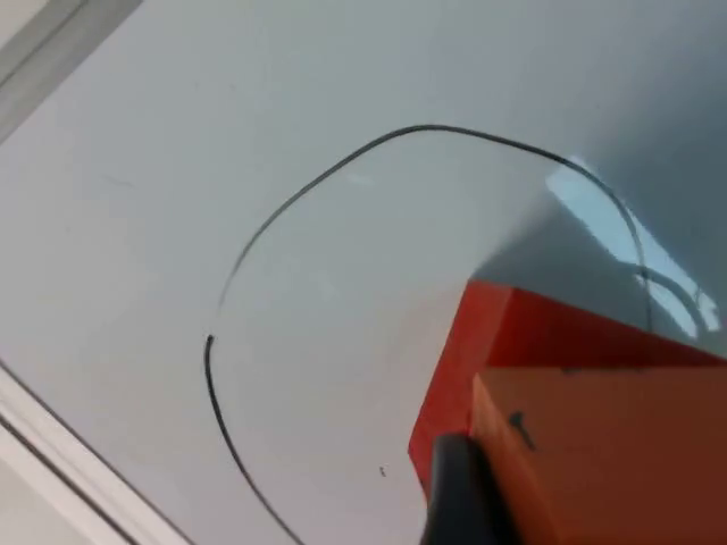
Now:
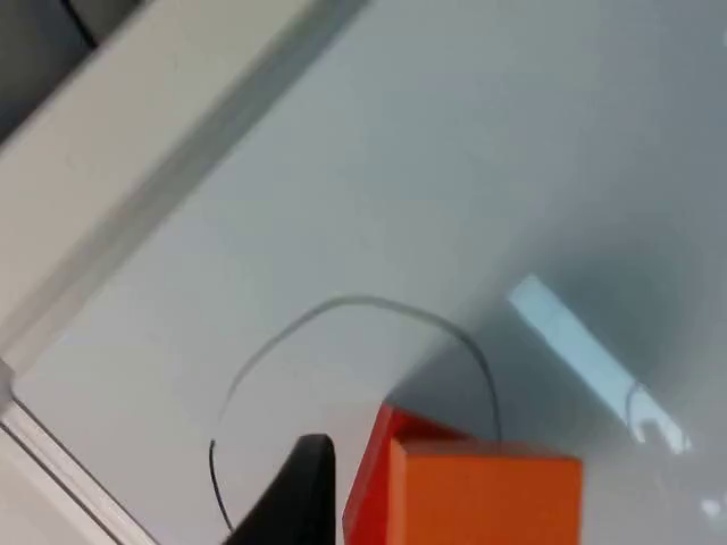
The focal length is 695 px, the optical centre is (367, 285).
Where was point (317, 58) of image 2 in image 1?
out of view
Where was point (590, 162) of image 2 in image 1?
out of view
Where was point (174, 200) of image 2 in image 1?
out of view
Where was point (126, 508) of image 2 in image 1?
[93, 435]
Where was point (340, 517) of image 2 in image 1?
[399, 450]
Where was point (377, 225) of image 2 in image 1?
[458, 16]
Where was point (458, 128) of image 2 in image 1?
out of view
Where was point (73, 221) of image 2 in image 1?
out of view
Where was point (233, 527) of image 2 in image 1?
[247, 462]
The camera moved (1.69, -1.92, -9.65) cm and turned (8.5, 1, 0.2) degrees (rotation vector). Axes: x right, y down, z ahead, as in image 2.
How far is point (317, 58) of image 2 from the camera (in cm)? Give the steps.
Same point in image 1: out of view, so can't triangulate
Depth by eye ≈ 30.5 cm
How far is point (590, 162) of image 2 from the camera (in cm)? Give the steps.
Same point in image 1: out of view, so can't triangulate
Depth by eye ≈ 31.0 cm
